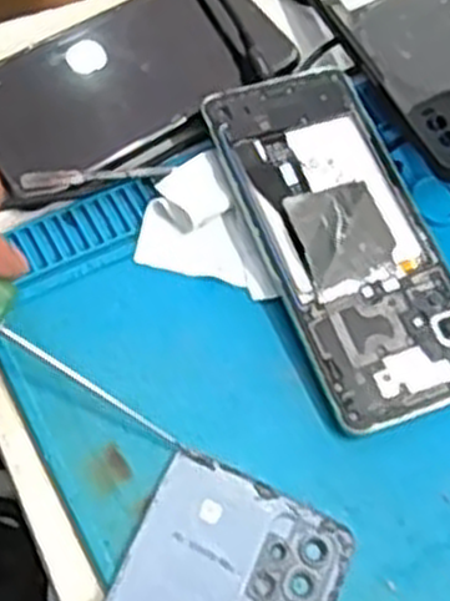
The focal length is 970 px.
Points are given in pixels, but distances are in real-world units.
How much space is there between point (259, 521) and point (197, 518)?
0.076 feet

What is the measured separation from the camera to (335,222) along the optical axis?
1.366 feet

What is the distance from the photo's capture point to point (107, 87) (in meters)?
0.435

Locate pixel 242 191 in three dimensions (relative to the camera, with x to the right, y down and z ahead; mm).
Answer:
(8, -47, 421)

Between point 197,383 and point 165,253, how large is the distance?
0.056 m

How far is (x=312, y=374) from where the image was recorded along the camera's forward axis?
0.401 meters

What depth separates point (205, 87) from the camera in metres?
0.441

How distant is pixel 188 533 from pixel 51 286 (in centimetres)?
10.9

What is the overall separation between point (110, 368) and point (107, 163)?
92mm

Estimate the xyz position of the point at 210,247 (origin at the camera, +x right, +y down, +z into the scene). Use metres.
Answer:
(-0.007, -0.023, 0.416)

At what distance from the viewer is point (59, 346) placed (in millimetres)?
389

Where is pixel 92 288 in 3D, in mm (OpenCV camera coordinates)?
(-55, -5, 403)

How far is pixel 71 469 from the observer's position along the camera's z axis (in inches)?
14.64

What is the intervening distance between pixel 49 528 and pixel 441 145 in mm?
230

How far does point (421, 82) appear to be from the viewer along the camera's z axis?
451 millimetres

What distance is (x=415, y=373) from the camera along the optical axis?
15.89 inches

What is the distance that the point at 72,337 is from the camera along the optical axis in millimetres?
392

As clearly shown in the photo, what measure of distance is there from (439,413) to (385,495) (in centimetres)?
4.1
